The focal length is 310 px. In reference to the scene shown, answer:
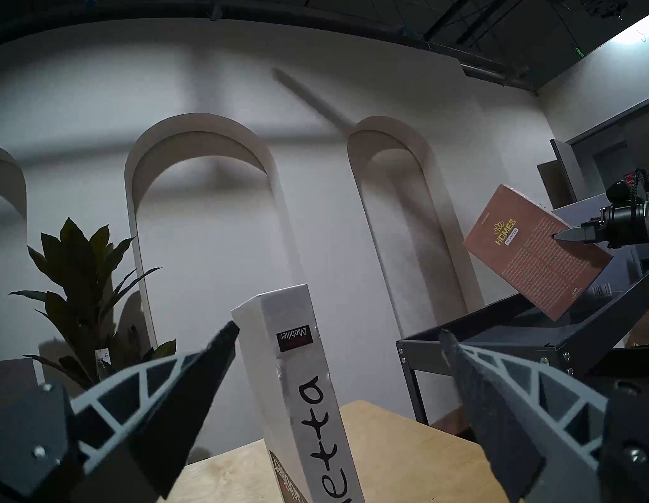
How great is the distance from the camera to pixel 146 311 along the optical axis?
142.3 cm

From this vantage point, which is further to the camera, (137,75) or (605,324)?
(137,75)

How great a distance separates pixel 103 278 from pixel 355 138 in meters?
1.86

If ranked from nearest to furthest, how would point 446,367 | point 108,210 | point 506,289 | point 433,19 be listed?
point 446,367
point 108,210
point 506,289
point 433,19

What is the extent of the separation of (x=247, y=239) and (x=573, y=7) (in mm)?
6326

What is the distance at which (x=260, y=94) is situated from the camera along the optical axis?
73.70 inches

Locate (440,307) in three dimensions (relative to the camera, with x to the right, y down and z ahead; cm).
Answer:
(85.6, 41.0, 219.5)

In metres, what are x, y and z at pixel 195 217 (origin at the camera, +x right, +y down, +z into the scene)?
(-0.731, -0.194, 1.732)

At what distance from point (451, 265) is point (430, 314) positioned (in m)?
0.46

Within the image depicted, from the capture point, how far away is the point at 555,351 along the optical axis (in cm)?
31.2

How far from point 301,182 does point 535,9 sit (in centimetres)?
561.1

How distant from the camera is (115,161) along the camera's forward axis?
57.41 inches

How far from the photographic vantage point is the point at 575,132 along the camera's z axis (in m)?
3.34

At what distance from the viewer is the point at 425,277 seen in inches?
87.28

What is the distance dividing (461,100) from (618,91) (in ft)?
7.10

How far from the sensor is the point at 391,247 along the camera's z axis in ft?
7.15

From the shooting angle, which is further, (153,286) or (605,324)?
(153,286)

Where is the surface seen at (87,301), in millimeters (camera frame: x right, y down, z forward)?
(-891, 183, 1070)

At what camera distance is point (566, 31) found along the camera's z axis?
4.03 meters

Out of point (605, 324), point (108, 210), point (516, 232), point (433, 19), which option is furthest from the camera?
point (433, 19)

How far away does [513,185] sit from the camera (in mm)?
2954

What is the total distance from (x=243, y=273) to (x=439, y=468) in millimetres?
1534

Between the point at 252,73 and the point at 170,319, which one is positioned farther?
the point at 252,73
